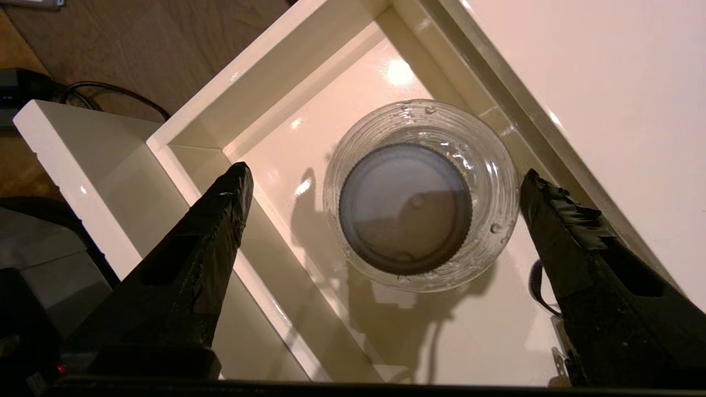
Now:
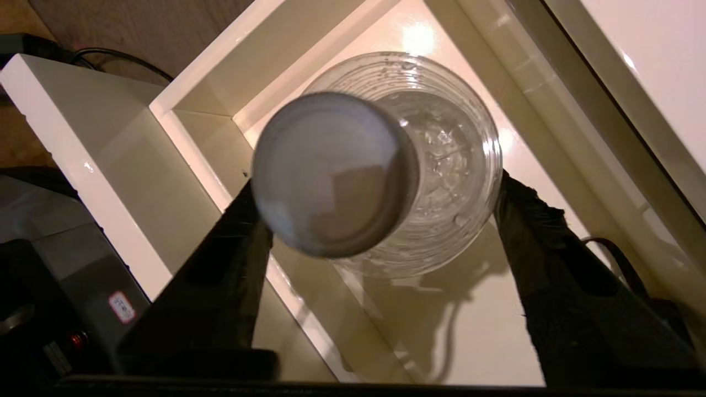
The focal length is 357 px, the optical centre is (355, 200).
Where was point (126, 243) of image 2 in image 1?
[125, 267]
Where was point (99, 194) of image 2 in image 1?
[101, 223]
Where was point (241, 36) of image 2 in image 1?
[231, 80]
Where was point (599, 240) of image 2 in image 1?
hidden
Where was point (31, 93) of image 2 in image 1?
[42, 133]
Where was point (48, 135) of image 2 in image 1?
[56, 170]
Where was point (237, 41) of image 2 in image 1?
[228, 84]
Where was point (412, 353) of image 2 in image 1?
[393, 369]
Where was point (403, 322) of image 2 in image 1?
[384, 340]
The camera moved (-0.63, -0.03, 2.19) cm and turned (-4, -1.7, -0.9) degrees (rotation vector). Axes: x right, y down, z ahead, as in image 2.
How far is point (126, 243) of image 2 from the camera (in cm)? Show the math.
Same point in image 1: (125, 267)
Lens distortion: small
With the camera's turn undone = (125, 267) rotated by (4, 1.7, 0.9) degrees = (141, 237)
Disparity in x = 141 − 126 = 15 px
Pixels from centre = 141 − 355 = -214 px
Depth = (focal length × move right − pixels from centre × move ahead) / disparity = (357 × (-0.63) − (-214) × 2.19) / 15 = (-224.91 − (-468.66)) / 15 = 243.75 / 15 = 16.2 cm
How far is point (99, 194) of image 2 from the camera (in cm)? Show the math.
Same point in image 1: (101, 223)
Lens distortion: small
With the camera's turn undone = (101, 223) rotated by (4, 1.7, 0.9) degrees = (117, 194)
Disparity in x = 117 − 99 = 18 px
Pixels from centre = 117 − 355 = -238 px
Depth = (focal length × move right − pixels from centre × move ahead) / disparity = (357 × (-0.63) − (-238) × 2.19) / 18 = (-224.91 − (-521.22)) / 18 = 296.31 / 18 = 16.5 cm
